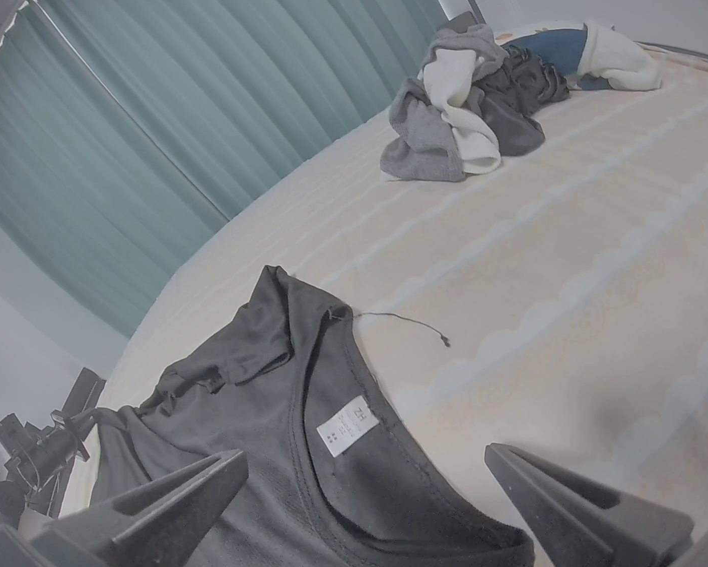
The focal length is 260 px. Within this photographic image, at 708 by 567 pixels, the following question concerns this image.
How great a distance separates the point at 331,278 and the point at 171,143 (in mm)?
1646

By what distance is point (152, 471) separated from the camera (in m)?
0.178

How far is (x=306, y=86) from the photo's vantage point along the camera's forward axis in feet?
3.980

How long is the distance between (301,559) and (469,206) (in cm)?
27.2

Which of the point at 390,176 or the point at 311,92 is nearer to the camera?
the point at 390,176

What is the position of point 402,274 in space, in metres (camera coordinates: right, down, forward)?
(0.037, -0.007, 0.200)

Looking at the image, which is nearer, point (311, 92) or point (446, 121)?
point (446, 121)

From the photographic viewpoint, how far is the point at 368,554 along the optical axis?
2.93 inches

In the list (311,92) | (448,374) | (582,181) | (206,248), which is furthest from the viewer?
(311,92)

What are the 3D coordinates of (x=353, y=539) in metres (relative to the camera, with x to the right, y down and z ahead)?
(-0.001, 0.112, 0.083)

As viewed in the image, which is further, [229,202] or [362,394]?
[229,202]

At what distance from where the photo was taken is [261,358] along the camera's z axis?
0.207 metres

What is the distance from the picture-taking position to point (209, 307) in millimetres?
435

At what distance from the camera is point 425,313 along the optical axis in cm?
16.1

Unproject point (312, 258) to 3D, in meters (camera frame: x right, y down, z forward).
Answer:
(-0.050, -0.030, 0.313)

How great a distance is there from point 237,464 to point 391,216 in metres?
0.256

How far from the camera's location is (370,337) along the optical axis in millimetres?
172

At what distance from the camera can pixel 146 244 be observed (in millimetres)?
1558

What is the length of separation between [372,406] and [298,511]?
0.072 m

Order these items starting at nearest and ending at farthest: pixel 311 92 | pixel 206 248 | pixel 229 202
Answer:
pixel 206 248
pixel 311 92
pixel 229 202

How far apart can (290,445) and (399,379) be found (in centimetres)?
8.0

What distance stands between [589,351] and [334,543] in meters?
0.148

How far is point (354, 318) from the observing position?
0.195 m
